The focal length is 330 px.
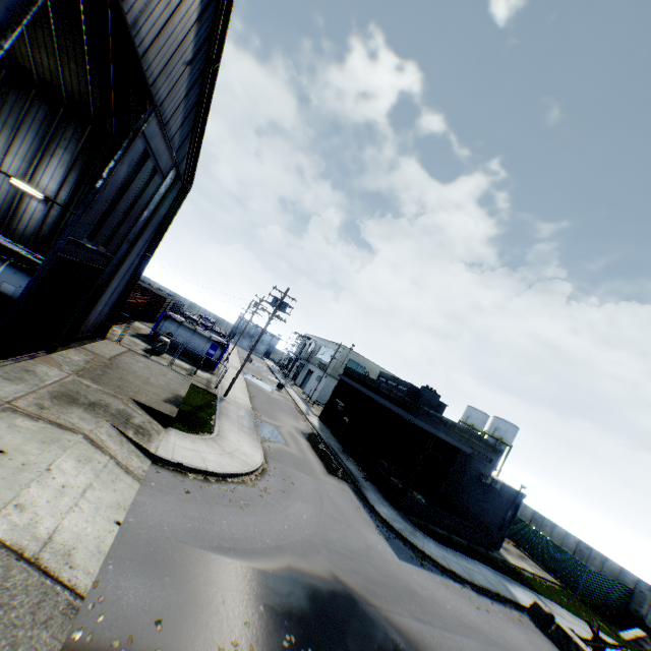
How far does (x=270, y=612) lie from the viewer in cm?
843

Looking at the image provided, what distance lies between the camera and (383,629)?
10.2 metres

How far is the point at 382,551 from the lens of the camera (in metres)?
15.2

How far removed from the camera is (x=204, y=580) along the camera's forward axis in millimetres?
8297

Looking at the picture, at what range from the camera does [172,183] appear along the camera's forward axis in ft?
56.3

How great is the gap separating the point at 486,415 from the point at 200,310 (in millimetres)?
64233

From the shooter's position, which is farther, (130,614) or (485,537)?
(485,537)

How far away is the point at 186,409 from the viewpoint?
18.5 metres

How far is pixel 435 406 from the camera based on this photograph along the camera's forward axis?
3300cm

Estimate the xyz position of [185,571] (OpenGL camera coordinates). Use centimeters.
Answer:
(-354, -623, -825)

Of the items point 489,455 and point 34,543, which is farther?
point 489,455

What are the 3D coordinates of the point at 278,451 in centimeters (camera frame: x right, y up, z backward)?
(-301, -800, -2073)

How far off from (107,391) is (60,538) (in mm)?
8132

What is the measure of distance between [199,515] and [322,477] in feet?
36.8

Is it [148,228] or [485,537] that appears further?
[485,537]

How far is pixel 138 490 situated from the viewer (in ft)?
33.3

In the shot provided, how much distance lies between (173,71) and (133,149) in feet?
10.1

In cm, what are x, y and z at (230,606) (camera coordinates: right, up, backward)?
(-233, -688, -796)

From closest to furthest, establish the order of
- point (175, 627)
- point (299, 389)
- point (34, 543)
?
point (34, 543) < point (175, 627) < point (299, 389)

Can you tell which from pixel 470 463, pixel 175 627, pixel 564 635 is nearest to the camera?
pixel 175 627

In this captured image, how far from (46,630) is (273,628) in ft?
16.0

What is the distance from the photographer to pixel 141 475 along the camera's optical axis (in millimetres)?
10906

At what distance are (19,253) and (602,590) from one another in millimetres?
46853
